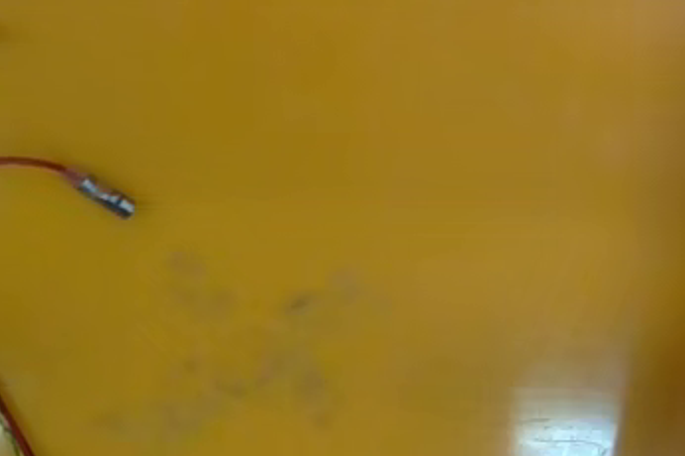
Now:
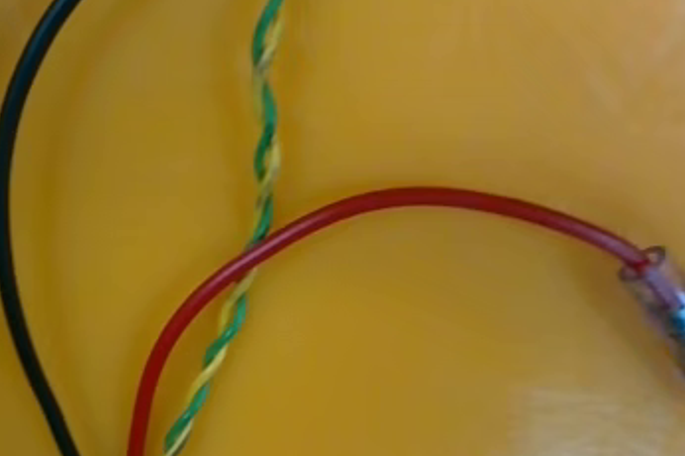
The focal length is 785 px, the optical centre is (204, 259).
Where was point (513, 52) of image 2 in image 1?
out of view
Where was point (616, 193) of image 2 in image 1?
[52, 147]
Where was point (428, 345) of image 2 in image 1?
[13, 214]
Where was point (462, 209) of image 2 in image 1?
[4, 163]
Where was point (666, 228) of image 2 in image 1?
[75, 155]
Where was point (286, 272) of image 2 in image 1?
out of view
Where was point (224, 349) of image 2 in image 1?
out of view
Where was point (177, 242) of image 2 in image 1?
out of view
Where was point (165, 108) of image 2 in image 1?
out of view
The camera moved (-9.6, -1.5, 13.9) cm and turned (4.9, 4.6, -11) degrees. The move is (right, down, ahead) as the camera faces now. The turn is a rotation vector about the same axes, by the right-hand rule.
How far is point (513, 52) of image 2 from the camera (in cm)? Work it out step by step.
In image 1: out of view, so can't triangulate
Depth by eye ≈ 7.4 cm
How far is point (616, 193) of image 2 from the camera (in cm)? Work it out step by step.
In image 1: (52, 147)
Lens distortion: small
Corrected for the turn = (52, 147) rotated by (-4.9, -4.6, 11) degrees = (6, 180)
Disparity in x = 6 - 616 = -610 px
Pixels from centre = 6 - 204 = -198 px
Depth = (focal length * move right - pixels from centre * move ahead) / disparity = (785 * (-9.6) - (-198) * 13.9) / (-610) = (-7536 - (-2752.2)) / (-610) = -4783.8 / (-610) = 7.8 cm
